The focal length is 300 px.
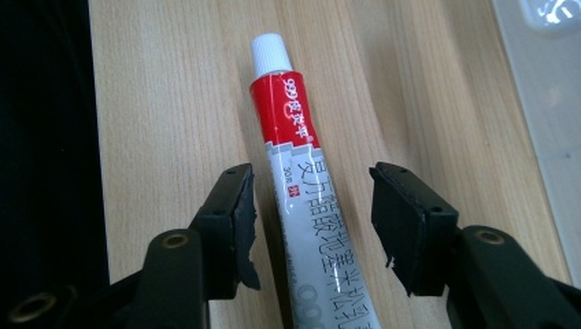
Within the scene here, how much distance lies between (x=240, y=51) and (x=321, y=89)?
3.9 centimetres

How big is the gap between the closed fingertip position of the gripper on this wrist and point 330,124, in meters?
0.028

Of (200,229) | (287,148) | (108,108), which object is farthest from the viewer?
(108,108)

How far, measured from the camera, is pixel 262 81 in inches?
4.18

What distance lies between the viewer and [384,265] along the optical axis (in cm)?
11.5

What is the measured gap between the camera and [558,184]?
0.403 feet

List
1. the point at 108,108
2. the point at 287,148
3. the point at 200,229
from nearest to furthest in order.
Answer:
the point at 200,229, the point at 287,148, the point at 108,108

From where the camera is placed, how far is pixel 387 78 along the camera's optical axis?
0.130 m

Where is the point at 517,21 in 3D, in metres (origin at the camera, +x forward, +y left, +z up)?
(0.137, -0.105, 0.066)

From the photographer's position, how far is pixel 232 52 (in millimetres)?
130

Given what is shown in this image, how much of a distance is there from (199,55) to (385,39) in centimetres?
8.3

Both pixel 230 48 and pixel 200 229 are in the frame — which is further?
pixel 230 48

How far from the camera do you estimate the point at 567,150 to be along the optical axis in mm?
126

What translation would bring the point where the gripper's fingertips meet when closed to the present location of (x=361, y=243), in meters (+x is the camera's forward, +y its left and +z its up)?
(0.004, -0.019, -0.024)

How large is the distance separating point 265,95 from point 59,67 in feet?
0.316

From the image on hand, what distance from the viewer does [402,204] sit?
76 mm

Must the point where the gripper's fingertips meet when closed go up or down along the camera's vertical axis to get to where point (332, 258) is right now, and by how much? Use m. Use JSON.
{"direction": "down", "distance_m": 0.025}

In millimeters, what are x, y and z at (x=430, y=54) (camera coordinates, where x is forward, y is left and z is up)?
(133, -63, 50)

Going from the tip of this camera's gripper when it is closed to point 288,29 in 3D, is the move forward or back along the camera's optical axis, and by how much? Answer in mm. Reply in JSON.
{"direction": "forward", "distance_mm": 21}

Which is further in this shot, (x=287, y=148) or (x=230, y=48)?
(x=230, y=48)

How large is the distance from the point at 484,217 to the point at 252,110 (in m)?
0.104

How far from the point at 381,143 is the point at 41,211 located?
0.458 feet

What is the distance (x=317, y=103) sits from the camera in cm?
12.7

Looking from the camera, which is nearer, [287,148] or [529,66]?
[287,148]

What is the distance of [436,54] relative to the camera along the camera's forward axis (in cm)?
13.3

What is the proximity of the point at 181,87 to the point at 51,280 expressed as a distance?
0.296ft

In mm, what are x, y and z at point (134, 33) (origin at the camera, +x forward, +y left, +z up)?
(130, 68, 57)
